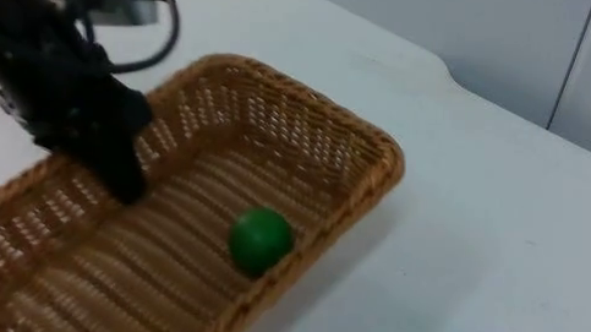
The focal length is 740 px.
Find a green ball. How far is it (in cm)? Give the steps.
Position in the image: (261, 240)
Endpoints: (234, 262), (283, 217)
Apparent size = sqrt((283 - 234)^2 + (262 - 217)^2) = 67 px
Physical size: about 4.9 cm
Distance = focal length * physical size / apparent size = 740 * 4.9 / 67 = 54.1 cm
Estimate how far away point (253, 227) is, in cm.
53.4
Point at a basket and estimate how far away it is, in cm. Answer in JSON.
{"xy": [92, 303], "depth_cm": 53.8}
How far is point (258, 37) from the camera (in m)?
0.81
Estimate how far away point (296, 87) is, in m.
0.61
